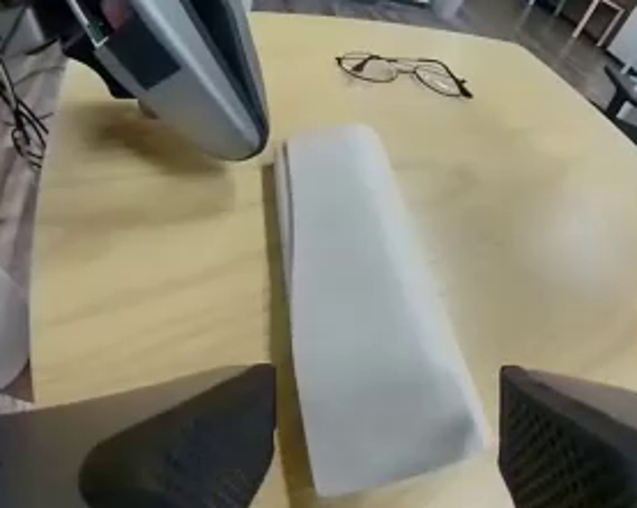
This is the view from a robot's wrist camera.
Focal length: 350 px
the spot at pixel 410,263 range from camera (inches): 6
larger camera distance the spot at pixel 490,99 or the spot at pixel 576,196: spot at pixel 490,99
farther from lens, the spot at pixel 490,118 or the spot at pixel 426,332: spot at pixel 490,118
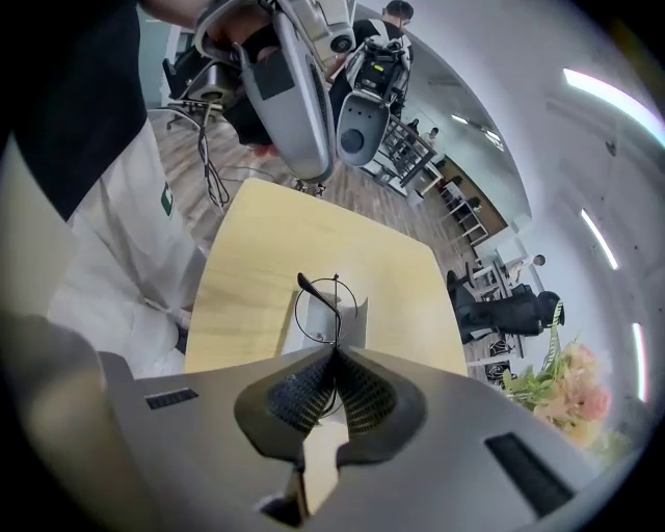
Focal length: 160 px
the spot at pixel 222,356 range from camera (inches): 6
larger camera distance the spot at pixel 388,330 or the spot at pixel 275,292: spot at pixel 388,330
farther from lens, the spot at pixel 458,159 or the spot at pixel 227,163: spot at pixel 458,159
